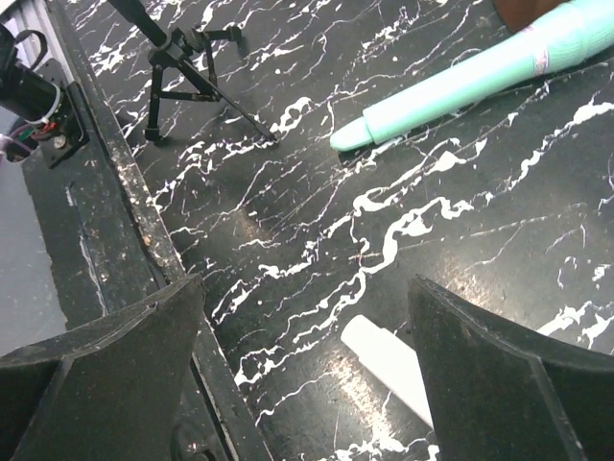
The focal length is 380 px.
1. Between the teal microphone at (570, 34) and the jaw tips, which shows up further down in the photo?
the jaw tips
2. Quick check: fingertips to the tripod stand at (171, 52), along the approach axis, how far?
10.3 in
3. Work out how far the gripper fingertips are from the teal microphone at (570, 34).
10.9 in
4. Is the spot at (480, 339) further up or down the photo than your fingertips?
down
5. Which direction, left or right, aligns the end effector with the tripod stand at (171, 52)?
left
